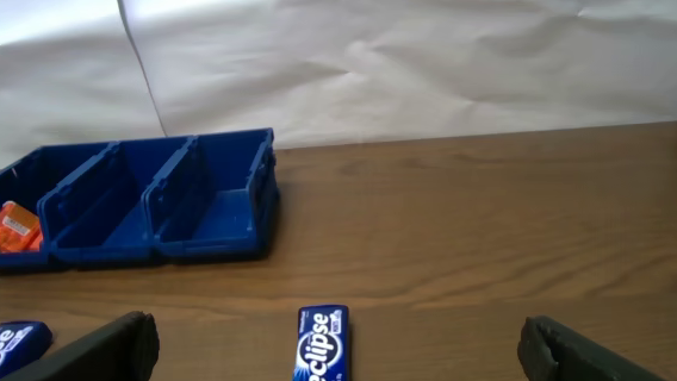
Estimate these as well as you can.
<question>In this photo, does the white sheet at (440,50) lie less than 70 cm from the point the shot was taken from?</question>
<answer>yep</answer>
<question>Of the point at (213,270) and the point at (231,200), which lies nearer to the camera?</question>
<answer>the point at (213,270)</answer>
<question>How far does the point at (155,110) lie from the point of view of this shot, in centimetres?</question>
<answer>approximately 57.0 cm</answer>
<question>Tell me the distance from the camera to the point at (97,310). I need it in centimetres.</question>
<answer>approximately 34.8 cm</answer>
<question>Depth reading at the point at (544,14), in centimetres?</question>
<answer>approximately 52.0 cm</answer>
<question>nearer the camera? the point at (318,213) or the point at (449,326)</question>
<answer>the point at (449,326)</answer>
